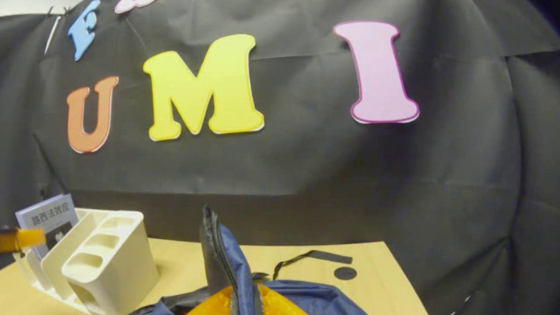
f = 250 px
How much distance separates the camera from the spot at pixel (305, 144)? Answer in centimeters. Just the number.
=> 57.5
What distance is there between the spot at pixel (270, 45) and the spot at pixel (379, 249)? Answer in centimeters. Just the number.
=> 67.2
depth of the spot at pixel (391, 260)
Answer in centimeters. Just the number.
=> 53.6
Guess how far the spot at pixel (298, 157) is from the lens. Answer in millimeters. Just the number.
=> 583
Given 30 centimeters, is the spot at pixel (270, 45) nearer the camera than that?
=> no
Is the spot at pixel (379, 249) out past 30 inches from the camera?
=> no
